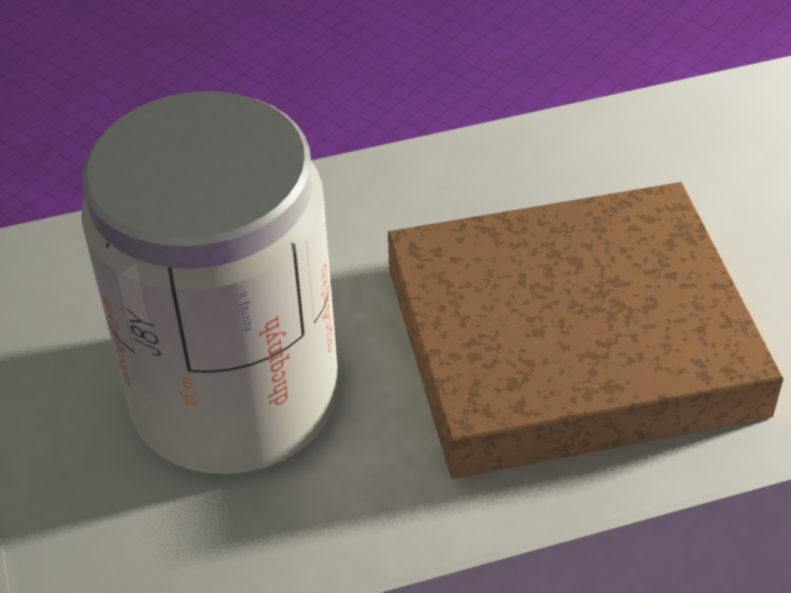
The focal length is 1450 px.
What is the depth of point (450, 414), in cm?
58.0
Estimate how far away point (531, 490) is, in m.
0.587
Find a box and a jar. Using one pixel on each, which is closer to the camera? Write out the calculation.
Box: at (577, 329), depth: about 60.9 cm
Jar: at (214, 279), depth: about 50.7 cm
Compare the depths: 50.7 < 60.9
Closer: jar
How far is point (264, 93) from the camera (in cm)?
151.6
